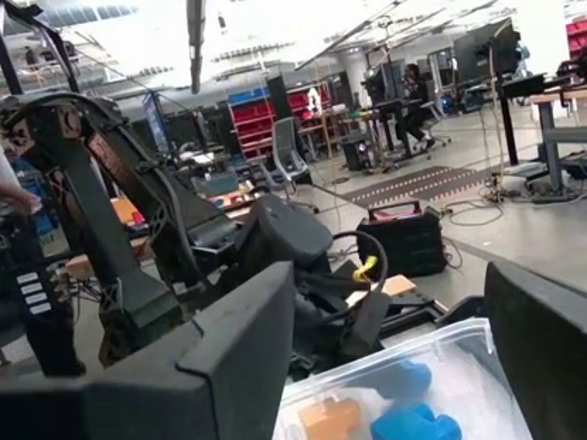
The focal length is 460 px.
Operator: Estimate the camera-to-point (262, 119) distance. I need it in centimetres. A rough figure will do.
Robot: About 530 centimetres.
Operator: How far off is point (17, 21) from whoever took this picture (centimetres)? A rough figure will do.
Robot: About 228 centimetres.
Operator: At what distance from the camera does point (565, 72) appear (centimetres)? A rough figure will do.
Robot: About 320 centimetres.
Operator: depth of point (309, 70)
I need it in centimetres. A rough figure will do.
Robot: About 536 centimetres.
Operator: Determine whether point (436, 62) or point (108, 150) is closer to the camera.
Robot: Point (108, 150).
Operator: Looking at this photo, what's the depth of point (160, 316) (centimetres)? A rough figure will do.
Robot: About 56 centimetres.
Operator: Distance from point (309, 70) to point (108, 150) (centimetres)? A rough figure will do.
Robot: About 517 centimetres.
